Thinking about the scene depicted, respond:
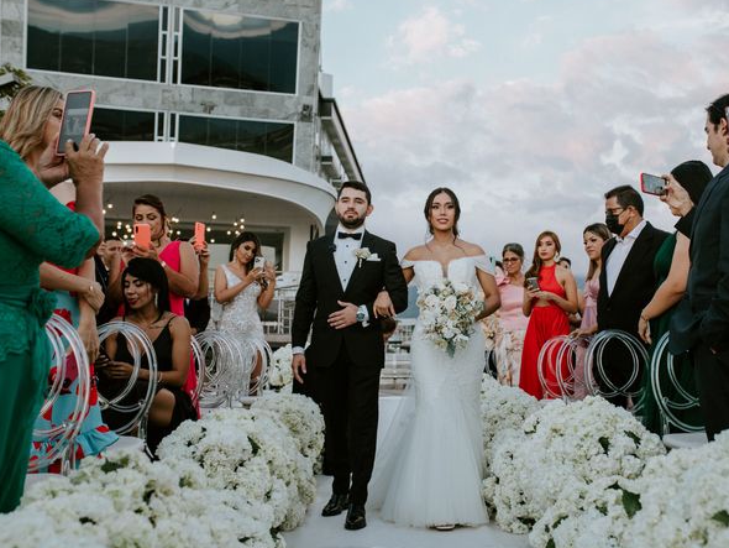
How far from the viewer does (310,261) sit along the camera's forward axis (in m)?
5.66

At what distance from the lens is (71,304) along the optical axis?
12.8 ft

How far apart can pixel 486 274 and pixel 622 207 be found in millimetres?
1353

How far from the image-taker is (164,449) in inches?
159

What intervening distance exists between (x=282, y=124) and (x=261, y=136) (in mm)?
1050

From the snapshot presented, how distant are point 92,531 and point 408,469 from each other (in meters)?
3.72

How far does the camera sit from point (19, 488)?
7.56 ft

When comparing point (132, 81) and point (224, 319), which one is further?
point (132, 81)

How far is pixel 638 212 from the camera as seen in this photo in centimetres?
616

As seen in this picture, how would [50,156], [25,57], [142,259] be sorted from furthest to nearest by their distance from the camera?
[25,57] > [142,259] > [50,156]

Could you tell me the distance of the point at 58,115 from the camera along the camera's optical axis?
113 inches

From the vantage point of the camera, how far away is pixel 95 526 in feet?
6.27

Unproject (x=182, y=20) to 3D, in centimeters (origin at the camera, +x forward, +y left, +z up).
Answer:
(2974, 755, 1050)

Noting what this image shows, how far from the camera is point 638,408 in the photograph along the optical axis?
17.9 ft

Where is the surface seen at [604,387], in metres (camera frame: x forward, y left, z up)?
(5.82, -1.98, -0.94)

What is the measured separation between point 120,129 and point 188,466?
94.3 ft

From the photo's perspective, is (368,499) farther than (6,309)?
Yes

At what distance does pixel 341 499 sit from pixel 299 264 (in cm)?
2622

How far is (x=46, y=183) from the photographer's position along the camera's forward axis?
286cm

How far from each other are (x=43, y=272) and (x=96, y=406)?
2.86 ft

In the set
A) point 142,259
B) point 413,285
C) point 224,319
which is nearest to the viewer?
point 142,259

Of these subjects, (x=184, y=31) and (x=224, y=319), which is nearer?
(x=224, y=319)

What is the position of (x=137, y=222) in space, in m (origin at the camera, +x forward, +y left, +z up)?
(5.91, 1.87, 0.43)
